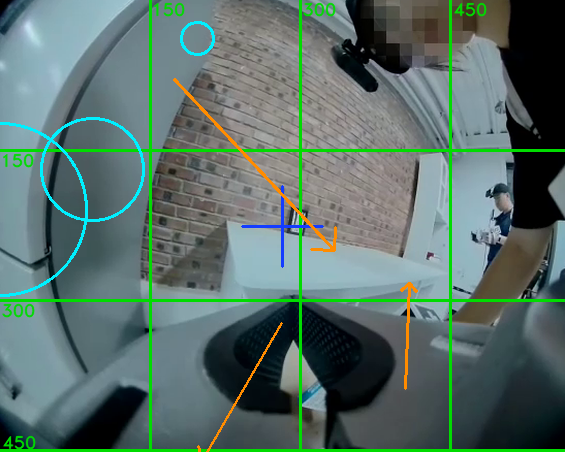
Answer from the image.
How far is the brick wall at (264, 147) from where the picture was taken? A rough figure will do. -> 0.76 m.
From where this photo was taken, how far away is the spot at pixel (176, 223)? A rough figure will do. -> 0.66 m.
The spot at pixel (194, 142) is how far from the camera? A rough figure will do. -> 0.63 m.
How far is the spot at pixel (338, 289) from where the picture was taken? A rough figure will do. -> 0.33 m.
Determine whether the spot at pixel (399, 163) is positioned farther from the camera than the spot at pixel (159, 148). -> Yep.
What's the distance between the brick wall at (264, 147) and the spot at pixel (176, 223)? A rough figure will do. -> 0.58 m.
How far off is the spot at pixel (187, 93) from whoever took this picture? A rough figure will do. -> 0.55 m.
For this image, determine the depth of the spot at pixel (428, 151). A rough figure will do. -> 1.56 m.
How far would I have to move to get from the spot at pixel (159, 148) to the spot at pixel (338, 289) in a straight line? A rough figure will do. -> 0.80 m.
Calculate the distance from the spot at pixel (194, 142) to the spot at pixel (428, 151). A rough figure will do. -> 2.75 m.
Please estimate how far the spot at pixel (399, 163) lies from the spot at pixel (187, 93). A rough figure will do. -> 1.78 m.
